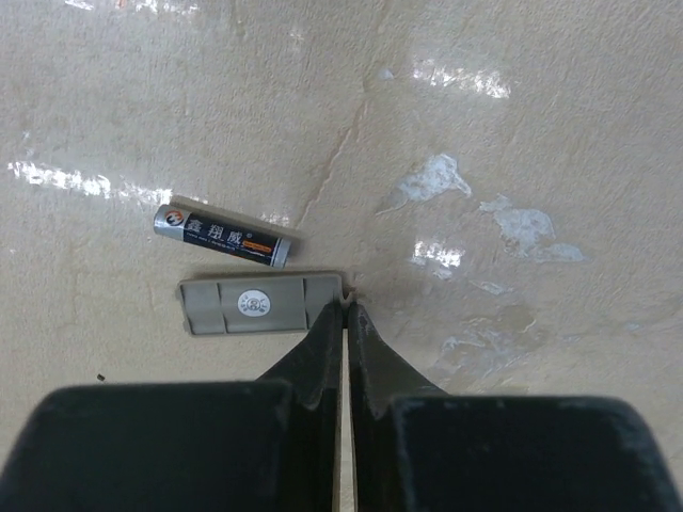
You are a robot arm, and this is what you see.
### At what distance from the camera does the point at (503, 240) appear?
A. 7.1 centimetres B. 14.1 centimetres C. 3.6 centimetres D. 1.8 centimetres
B.

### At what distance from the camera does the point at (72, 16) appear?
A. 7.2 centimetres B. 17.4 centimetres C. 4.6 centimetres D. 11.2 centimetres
D.

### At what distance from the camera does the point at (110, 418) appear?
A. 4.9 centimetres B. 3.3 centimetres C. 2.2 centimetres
B.

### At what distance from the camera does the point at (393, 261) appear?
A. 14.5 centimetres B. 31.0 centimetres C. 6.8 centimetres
A.

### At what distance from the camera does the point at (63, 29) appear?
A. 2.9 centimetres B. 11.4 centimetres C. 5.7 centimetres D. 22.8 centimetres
B.

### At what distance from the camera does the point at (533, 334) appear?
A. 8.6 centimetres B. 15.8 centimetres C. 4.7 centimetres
B.

